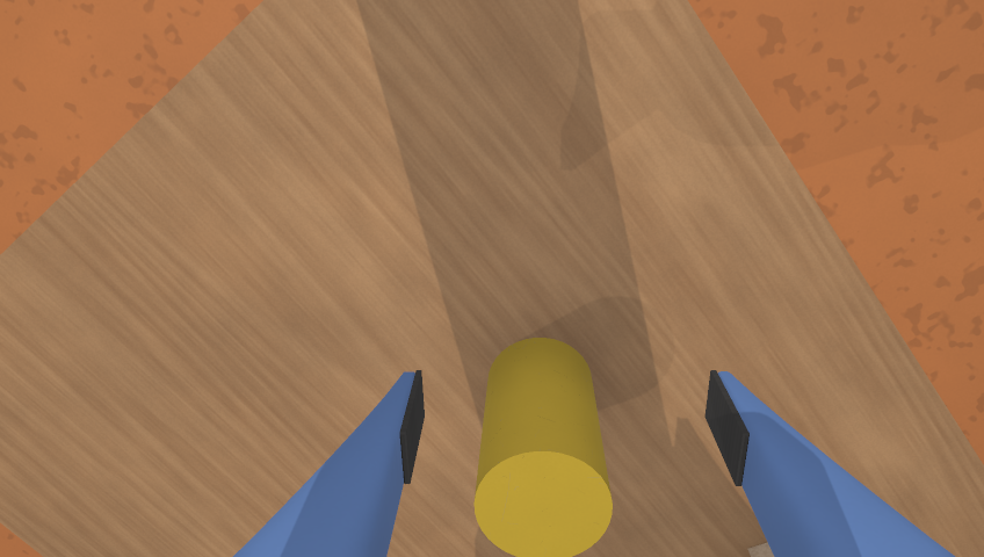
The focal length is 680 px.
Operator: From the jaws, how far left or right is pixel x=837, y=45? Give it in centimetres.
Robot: From here, 8.9 cm to the right.
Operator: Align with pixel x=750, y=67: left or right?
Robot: From what I can see, right.
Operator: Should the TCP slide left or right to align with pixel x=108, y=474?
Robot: Left!
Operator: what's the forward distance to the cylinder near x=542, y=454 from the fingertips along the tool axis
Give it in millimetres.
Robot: 30 mm.
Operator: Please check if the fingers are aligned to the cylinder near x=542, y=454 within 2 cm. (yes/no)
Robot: No.
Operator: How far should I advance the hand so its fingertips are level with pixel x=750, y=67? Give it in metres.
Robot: 0.101 m in the pointing direction.
